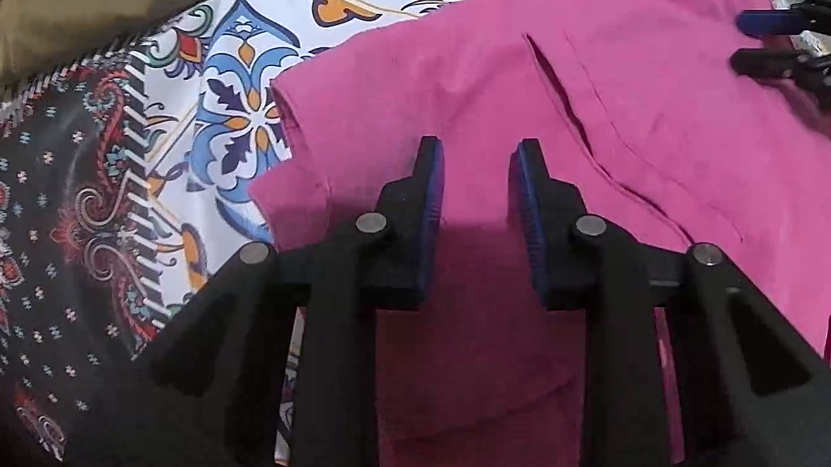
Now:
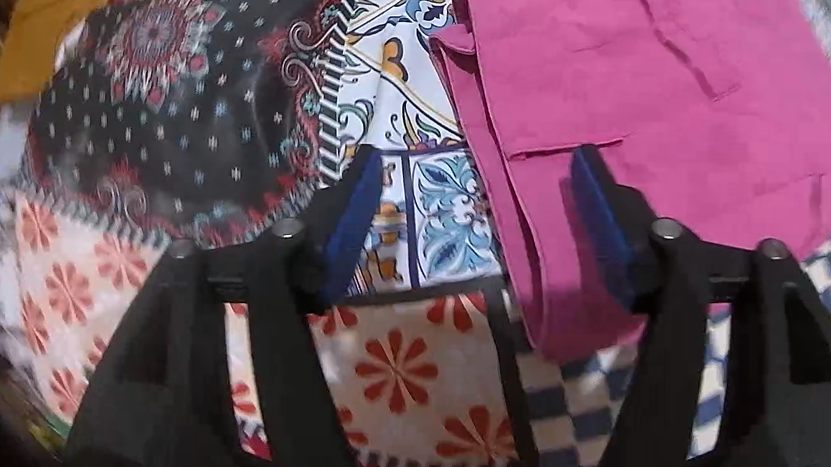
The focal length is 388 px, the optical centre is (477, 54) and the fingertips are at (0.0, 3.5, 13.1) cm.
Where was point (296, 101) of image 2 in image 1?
[120, 303]
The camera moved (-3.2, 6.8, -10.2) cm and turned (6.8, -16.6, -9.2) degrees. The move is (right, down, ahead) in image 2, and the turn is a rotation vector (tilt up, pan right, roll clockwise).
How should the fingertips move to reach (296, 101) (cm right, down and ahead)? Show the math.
In image 1: (120, 303)
Lens distortion: too large to triangulate
Estimated depth ≈ 21.6 cm
Right of the camera ≈ -11.0 cm
Down from the camera ≈ 2.9 cm
Offset = (right, down, depth) − fingertips = (-11.0, 2.9, 21.6) − (0.0, 3.5, 13.1) = (-11.0, -0.6, 8.5) cm
Between the fingers? no
